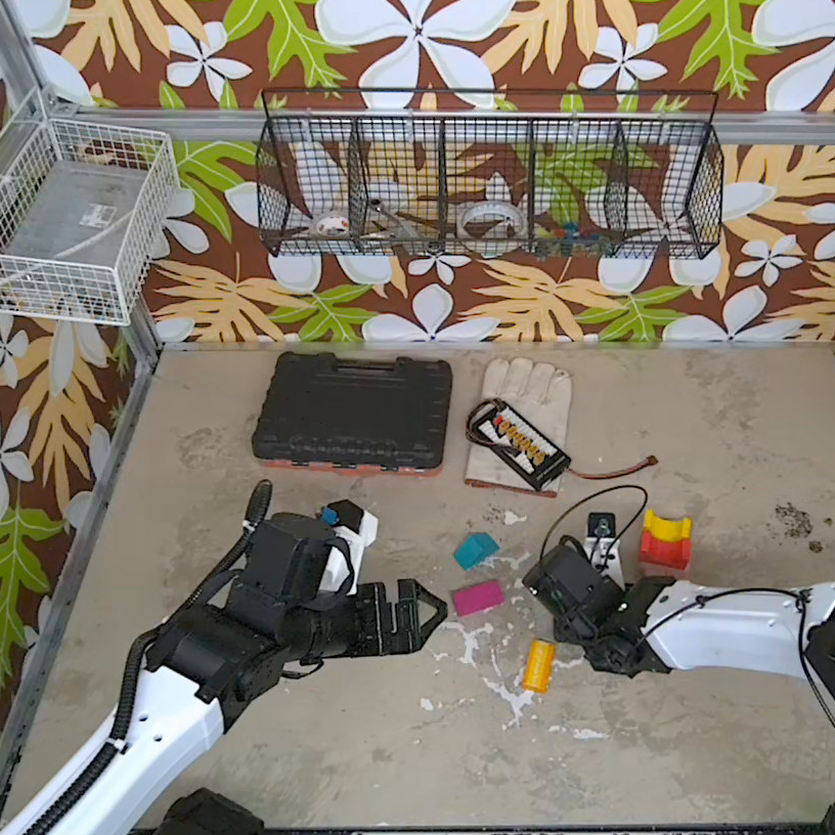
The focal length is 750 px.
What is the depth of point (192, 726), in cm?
50.7
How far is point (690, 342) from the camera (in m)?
1.270
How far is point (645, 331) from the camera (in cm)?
125.2
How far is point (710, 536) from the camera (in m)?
1.009
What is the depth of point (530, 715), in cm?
86.3
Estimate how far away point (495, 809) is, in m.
0.801
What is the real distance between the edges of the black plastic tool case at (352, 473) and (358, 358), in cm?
20.4
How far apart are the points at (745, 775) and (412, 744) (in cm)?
36.9
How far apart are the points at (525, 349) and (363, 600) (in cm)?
67.3
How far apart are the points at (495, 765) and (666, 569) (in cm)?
32.1
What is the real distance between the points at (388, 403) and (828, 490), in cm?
63.7
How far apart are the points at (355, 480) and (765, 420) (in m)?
0.626
